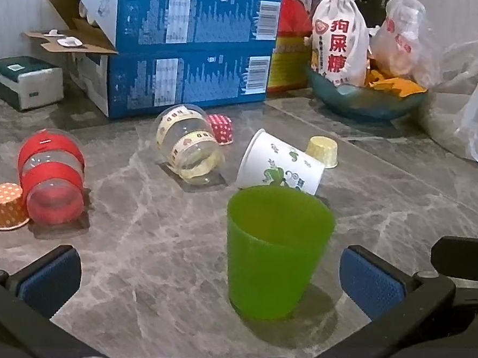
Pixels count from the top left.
closer to viewer the green plastic cup seen at <279, 230> vs the white paper cup seen at <270, 162>: The green plastic cup
the green plastic cup seen at <279, 230> width (real): 6.3 centimetres
